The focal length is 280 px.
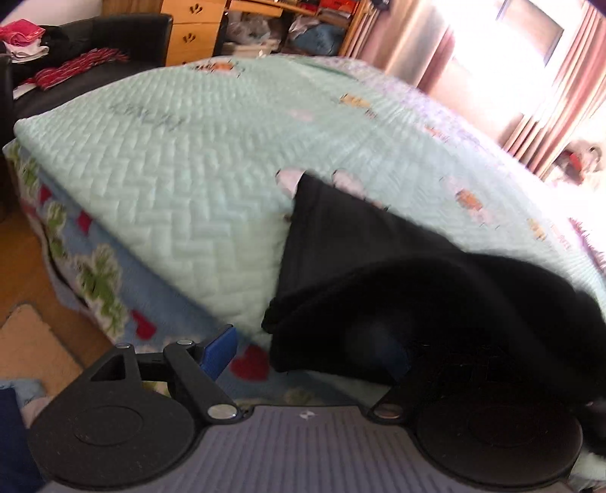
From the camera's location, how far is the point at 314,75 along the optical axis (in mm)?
636

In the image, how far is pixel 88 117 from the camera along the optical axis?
0.770 ft

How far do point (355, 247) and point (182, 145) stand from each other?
20.1 cm

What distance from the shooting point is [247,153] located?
284 millimetres

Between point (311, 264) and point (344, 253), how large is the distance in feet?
0.081

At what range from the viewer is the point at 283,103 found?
420 mm

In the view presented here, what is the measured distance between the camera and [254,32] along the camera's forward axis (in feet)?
5.023

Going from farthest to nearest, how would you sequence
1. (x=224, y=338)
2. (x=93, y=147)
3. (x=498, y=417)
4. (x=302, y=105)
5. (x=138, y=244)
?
1. (x=302, y=105)
2. (x=93, y=147)
3. (x=138, y=244)
4. (x=224, y=338)
5. (x=498, y=417)

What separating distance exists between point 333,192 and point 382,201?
0.351 ft

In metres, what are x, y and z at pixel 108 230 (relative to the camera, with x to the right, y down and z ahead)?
(-0.146, -0.023, 0.171)

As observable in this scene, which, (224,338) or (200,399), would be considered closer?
(200,399)

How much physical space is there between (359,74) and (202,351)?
1142 millimetres

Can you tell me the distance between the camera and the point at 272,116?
1.221ft

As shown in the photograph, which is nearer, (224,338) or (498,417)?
(498,417)

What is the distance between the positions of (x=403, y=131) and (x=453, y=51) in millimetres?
1960

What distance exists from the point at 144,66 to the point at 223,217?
989 millimetres

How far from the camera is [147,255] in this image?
170mm

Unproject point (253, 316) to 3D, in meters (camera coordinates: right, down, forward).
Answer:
(-0.033, 0.034, 0.172)

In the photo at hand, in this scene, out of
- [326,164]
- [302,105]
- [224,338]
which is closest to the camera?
[224,338]

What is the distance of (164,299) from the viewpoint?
0.171m

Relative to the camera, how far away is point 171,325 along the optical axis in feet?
0.570

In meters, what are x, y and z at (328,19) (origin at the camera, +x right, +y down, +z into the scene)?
(0.156, -1.795, 1.535)

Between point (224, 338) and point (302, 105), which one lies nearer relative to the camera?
point (224, 338)
